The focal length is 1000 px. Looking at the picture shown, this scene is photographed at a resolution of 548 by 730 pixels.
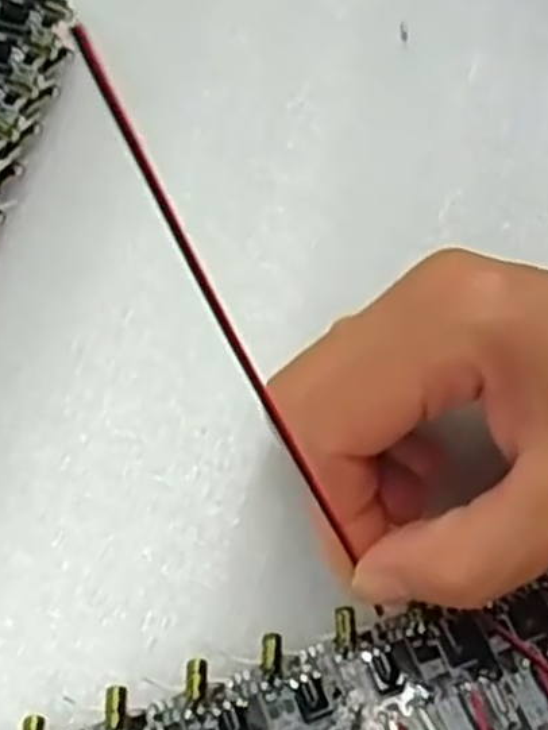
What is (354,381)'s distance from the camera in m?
0.184

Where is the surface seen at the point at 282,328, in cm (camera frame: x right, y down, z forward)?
(0.2, -0.9, 24.9)

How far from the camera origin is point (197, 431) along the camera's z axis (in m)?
0.232

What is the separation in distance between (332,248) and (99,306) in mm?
62

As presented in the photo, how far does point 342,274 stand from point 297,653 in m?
0.101

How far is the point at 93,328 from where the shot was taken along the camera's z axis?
0.818 feet

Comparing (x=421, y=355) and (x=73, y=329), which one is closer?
(x=421, y=355)

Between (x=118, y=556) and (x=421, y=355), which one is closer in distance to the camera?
(x=421, y=355)

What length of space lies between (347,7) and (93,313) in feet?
0.461

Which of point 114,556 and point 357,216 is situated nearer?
point 114,556

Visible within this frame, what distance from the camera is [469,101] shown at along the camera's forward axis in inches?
11.61

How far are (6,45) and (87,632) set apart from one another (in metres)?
0.162

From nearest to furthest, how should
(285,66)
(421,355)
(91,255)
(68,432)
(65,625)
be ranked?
1. (421,355)
2. (65,625)
3. (68,432)
4. (91,255)
5. (285,66)

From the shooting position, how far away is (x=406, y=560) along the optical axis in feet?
0.609

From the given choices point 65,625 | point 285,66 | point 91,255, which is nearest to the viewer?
point 65,625

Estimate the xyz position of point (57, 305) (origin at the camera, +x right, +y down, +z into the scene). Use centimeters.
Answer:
(-5.4, -1.5, 25.3)

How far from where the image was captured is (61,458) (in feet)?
0.748

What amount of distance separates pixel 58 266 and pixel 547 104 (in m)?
0.150

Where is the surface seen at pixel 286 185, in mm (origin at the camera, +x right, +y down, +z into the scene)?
(4, -49, 274)

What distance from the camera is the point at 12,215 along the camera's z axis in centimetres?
26.4

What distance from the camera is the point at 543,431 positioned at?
17.8 centimetres

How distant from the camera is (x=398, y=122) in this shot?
0.947 ft
